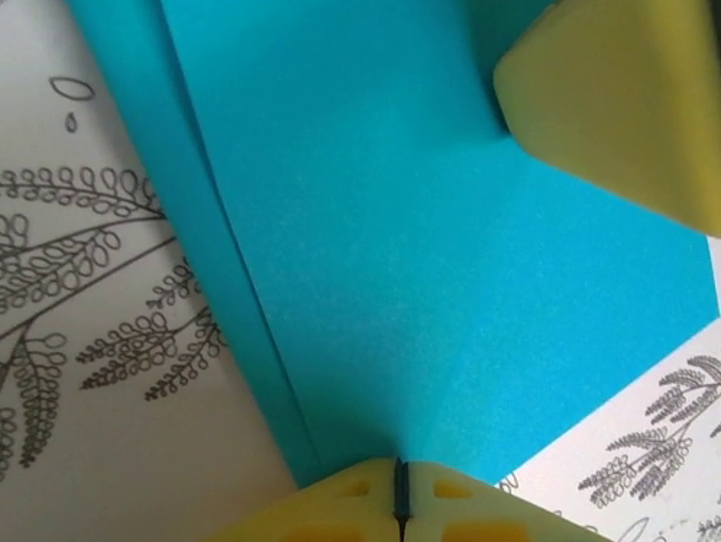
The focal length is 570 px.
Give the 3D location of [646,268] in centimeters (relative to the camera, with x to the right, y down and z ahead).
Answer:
(5.8, 0.0, 11.1)

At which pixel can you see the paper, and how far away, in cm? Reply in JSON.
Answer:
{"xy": [413, 254], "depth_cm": 8.9}

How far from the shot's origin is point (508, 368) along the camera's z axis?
3.96 inches

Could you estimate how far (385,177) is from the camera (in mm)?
85

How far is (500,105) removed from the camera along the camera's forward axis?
0.09m

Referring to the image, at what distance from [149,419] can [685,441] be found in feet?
0.38

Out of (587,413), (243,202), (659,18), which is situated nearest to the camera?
(659,18)

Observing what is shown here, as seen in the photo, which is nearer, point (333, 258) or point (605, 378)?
point (333, 258)

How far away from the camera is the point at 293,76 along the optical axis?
0.08 metres

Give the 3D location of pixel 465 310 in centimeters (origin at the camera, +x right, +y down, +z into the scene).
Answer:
(1.8, 0.7, 9.4)

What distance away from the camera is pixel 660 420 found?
0.399 ft

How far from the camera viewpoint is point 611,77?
6.4 cm

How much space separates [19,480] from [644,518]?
0.408 ft

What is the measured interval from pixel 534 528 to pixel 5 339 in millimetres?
68

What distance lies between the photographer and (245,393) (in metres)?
0.08

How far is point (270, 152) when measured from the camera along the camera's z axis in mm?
77

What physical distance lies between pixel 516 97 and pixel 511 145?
0.44 inches
